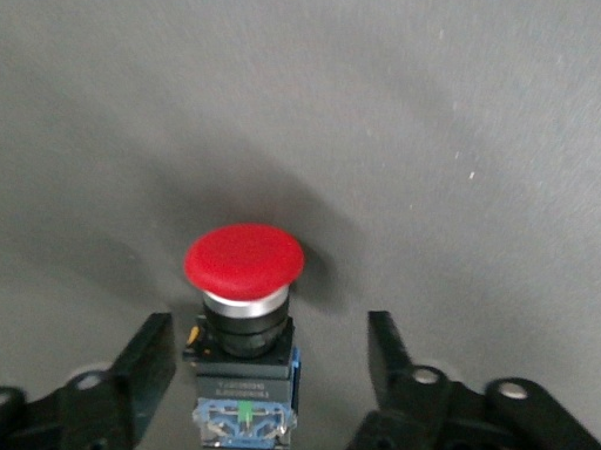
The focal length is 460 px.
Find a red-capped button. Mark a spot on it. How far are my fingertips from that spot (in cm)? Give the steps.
Where the fingertips would meet: at (272, 351), depth: about 16.4 cm
Red-capped button: at (243, 261), depth: about 14.3 cm
Ahead = object depth - fingertip depth = 14.3 - 16.4 = -2.1 cm
Right of the fingertips: about -0.8 cm
Down from the fingertips: about -3.6 cm
Distance = sqrt(ahead^2 + right^2 + down^2) = sqrt((-2.1)^2 + (-0.8)^2 + (-3.6)^2) = 4.2 cm
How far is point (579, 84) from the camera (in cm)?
14.8
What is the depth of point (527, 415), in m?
0.095
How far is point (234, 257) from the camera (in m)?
0.145
